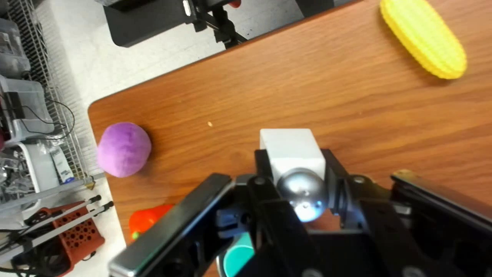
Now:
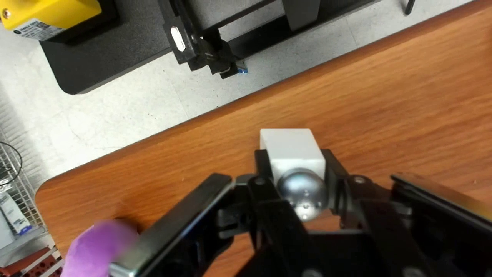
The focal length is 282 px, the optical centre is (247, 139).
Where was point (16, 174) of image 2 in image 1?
[68, 131]
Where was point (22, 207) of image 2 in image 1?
[69, 161]
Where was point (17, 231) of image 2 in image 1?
[63, 180]
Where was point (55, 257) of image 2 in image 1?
[88, 209]
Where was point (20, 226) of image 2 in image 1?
[65, 176]
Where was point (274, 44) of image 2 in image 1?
hidden
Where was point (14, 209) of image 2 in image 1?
[63, 162]
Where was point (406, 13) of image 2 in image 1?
hidden
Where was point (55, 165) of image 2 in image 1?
hidden
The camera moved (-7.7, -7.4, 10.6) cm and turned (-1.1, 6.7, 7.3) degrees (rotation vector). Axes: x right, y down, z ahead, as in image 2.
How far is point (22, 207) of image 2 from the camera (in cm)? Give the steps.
In image 1: (69, 161)
Lens distortion: small
With the camera's turn undone = (69, 161) rotated by (1.1, -6.7, -7.3) degrees = (24, 184)
Shift in y = 184 − 207 = -23 px
Pixels from centre = 184 − 139 = 45 px
Depth = (focal length × move down − pixels from centre × move ahead) ÷ shift = (282 × (-7.4) − 45 × 10.6) ÷ (-23) = (-2086.8 − 477) ÷ (-23) = -2563.8 ÷ (-23) = 111.5 cm
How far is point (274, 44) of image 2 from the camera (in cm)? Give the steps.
In image 1: hidden, so can't triangulate
Estimated depth ≈ 86.6 cm
